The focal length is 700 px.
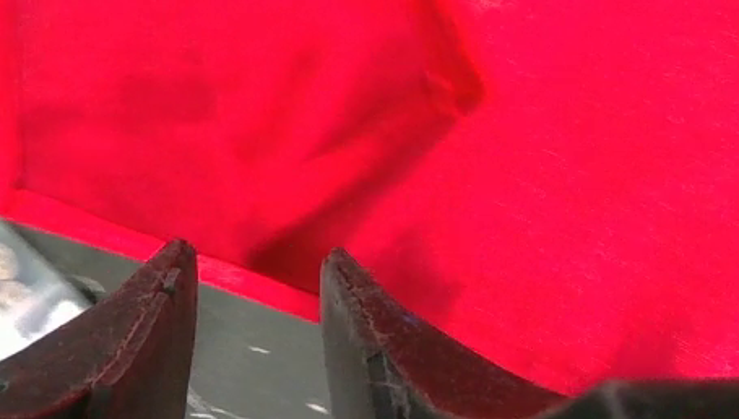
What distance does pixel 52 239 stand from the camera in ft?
0.68

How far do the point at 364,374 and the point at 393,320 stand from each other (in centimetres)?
1.3

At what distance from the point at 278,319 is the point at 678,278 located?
98 mm

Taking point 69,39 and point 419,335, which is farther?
point 69,39

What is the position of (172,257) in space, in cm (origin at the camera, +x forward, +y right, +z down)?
(13.1, -3.8, 0.9)

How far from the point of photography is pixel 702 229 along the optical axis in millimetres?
155

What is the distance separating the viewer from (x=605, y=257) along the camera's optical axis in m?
0.16

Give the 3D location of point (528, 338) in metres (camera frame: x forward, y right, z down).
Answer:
(0.176, 0.037, 0.031)

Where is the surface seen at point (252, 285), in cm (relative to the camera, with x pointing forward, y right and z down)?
(19.1, -3.2, 2.1)

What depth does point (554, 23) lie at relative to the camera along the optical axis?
0.471 ft

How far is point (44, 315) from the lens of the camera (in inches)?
8.21

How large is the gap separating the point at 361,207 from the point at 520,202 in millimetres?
37

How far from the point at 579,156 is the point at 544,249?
0.02 metres

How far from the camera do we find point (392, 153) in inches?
6.59

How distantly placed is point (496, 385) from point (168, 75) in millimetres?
125

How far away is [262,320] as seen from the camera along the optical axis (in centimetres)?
19.7

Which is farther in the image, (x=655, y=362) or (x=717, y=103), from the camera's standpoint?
(x=655, y=362)

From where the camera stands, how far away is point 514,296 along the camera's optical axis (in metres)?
0.17

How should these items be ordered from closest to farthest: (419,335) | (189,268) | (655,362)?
(419,335) < (189,268) < (655,362)

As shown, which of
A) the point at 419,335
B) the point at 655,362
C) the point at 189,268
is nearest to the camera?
the point at 419,335

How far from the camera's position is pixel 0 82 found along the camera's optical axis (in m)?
0.19

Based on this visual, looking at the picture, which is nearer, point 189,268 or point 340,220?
point 189,268

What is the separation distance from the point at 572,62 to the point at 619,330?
0.06 m
